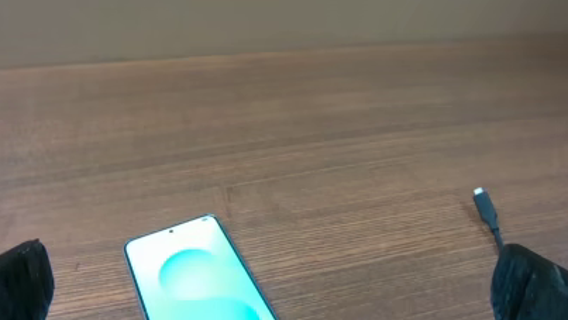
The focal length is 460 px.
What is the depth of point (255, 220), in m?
0.36
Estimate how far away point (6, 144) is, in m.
0.43
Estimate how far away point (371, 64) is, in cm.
62.9
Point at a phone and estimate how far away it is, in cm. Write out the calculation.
Position in the image: (209, 313)
Edge pixels: (147, 319), (255, 283)
Apparent span = sqrt((255 - 147)^2 + (319 - 283)^2) = 114 px
True span: about 6.9 cm
Distance from the camera = focal length * true span / apparent span = 460 * 6.9 / 114 = 27.8 cm
